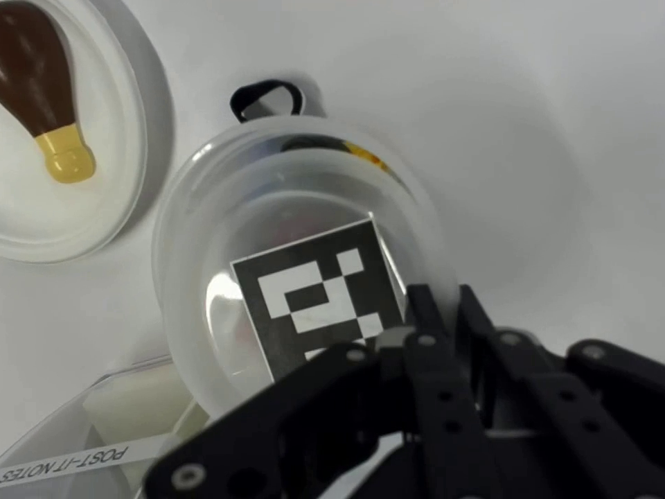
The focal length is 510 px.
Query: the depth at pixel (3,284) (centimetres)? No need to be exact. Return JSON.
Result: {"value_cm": 31}
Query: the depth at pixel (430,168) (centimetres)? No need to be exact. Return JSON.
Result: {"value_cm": 24}
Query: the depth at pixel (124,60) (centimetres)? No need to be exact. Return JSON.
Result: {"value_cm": 24}
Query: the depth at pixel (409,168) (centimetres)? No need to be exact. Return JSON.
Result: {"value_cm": 24}
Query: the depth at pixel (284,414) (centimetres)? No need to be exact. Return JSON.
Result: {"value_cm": 10}
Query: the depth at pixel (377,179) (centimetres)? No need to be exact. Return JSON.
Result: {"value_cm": 17}
